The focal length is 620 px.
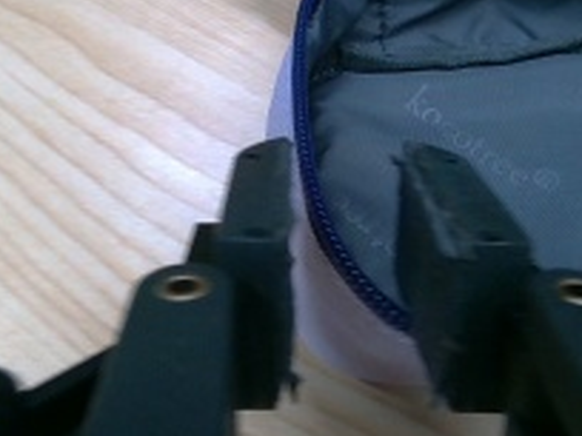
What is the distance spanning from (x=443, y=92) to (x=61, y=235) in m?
0.11

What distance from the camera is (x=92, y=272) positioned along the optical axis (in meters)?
0.16

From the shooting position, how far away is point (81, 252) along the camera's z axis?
0.16 metres

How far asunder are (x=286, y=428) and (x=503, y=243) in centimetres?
8.1

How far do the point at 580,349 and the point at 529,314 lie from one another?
0.034 feet

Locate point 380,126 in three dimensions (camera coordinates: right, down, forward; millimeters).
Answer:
(24, -25, 165)

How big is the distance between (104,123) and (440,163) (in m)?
0.12

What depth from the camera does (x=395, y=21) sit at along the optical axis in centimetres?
17.6

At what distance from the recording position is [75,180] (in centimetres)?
16.9

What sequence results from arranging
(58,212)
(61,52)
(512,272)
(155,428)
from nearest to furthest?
(155,428) < (512,272) < (58,212) < (61,52)

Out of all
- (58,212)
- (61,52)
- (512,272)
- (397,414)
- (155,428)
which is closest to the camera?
(155,428)

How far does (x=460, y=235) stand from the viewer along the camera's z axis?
7.7 cm

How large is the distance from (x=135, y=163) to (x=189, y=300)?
11.0 cm

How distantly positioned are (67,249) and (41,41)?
0.247 ft

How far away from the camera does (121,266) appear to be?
157 millimetres

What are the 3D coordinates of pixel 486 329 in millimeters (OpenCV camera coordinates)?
(24, 14, 78)

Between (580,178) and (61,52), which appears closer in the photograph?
(580,178)

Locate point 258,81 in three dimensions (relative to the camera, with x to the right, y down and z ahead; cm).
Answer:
(-1.0, -4.1, 18.5)

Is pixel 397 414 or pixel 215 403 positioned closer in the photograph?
pixel 215 403

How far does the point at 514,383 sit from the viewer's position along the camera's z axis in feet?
0.25

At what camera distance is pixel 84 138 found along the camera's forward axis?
0.18 m

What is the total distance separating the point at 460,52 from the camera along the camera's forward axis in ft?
0.58

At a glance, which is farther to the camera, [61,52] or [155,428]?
[61,52]
